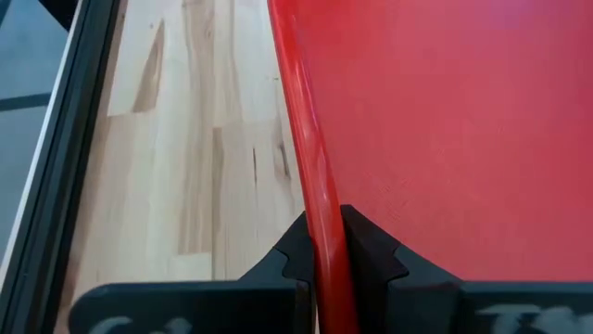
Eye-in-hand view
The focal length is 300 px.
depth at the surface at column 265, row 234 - 196 mm
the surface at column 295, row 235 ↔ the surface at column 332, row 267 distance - 13 mm
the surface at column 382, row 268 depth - 65 mm
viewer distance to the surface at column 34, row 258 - 196 mm
